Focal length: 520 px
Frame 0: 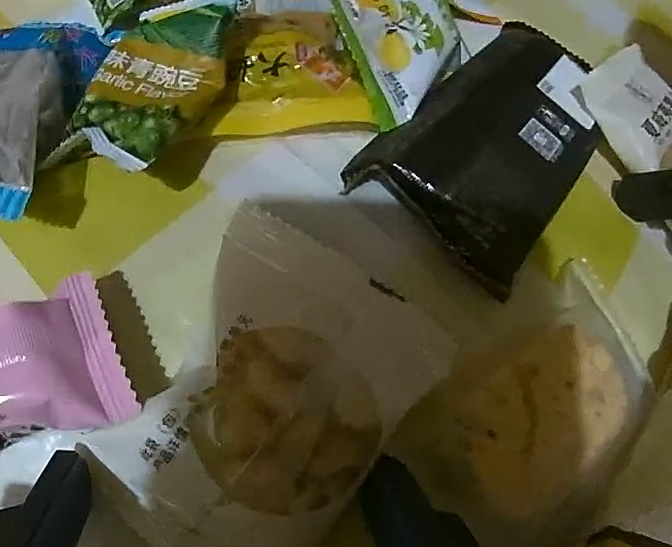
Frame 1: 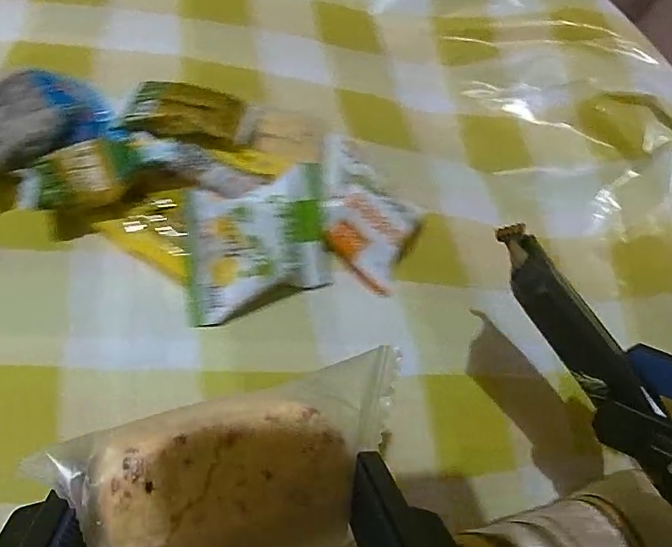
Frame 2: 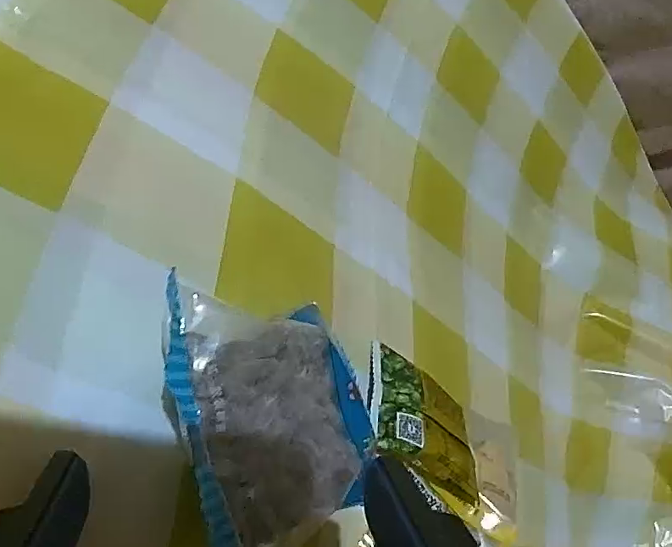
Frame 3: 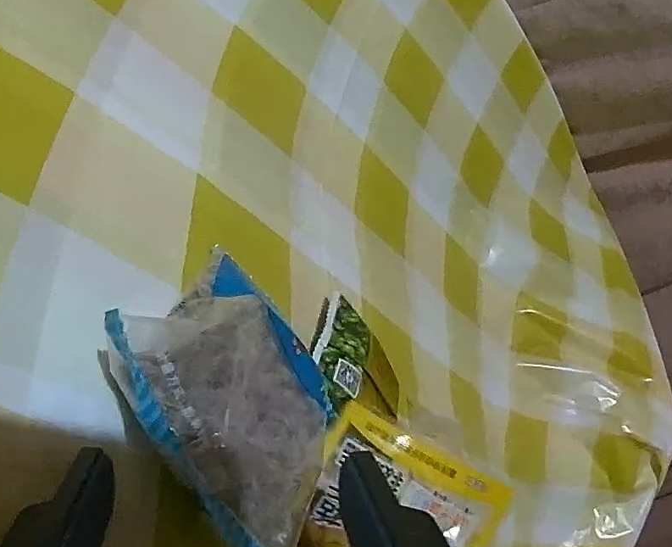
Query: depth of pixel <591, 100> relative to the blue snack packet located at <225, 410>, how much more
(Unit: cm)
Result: Close to 37.7 cm.
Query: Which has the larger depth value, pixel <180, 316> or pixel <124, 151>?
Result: My answer is pixel <124, 151>.
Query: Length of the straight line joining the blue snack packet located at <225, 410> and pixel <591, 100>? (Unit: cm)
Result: Estimated: 54.1 cm.
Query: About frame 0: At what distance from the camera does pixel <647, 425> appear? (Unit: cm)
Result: Roughly 13.2 cm from the viewpoint.
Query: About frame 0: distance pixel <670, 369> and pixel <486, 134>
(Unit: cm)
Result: Just about 9.9 cm.
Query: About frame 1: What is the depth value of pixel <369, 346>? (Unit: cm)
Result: The camera is 25.8 cm from pixel <369, 346>.
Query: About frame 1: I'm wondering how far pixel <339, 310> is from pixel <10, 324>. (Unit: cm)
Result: The distance is about 15.5 cm.
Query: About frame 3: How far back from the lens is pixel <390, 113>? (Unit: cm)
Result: The depth is 35.5 cm.
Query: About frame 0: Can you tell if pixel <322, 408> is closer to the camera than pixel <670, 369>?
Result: Yes.
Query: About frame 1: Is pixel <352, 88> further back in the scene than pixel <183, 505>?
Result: Yes.
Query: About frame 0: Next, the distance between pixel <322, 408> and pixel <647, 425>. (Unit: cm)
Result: They're about 10.2 cm apart.
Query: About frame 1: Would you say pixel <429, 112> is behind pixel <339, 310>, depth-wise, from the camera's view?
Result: Yes.
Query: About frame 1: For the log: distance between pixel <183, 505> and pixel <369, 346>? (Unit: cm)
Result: My estimate is 17.5 cm.
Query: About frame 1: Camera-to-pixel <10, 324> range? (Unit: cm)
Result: 18.1 cm.
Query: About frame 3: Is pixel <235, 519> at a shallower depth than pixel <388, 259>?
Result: Yes.
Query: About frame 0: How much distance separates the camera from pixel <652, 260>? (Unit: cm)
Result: Close to 17.5 cm.
